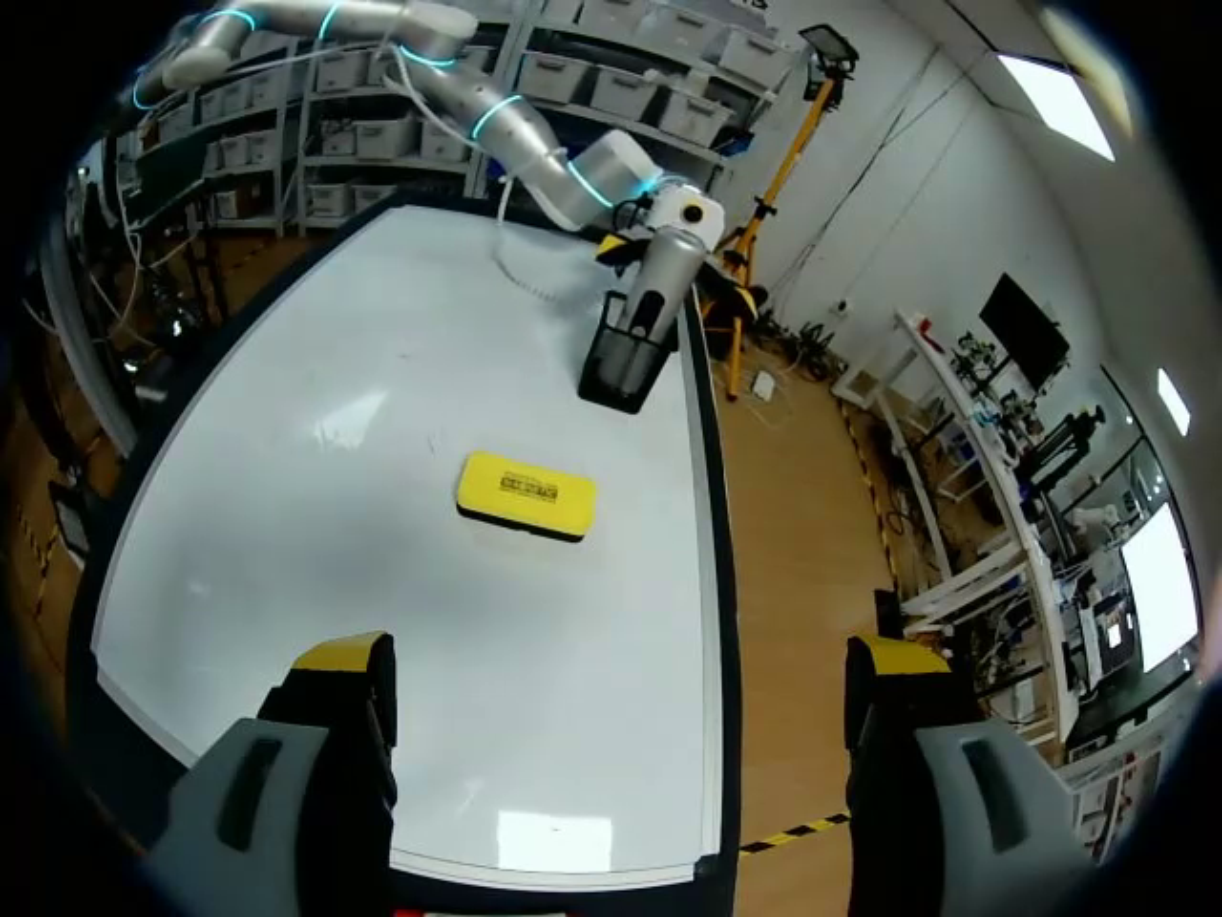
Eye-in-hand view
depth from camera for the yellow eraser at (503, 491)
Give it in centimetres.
About 30.4 cm.
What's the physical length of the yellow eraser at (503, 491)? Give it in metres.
About 0.109 m.
